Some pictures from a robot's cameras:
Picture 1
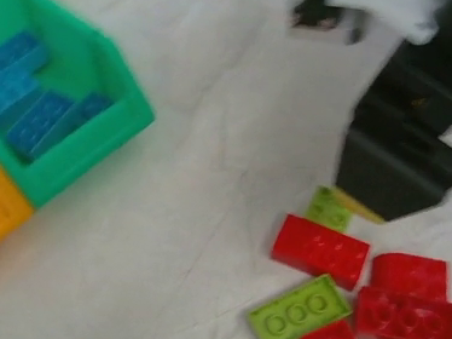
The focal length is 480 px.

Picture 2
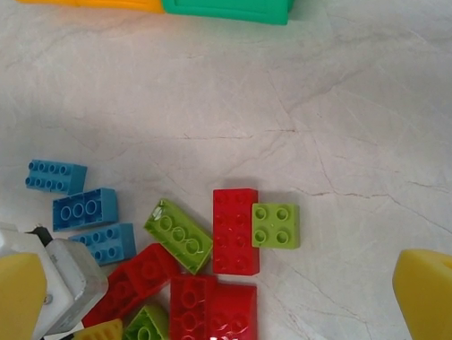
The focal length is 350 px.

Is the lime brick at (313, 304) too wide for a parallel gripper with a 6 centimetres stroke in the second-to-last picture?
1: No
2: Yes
1
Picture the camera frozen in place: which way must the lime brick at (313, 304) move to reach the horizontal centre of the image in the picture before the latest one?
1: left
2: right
1
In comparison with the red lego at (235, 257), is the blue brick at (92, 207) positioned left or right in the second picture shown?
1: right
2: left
2
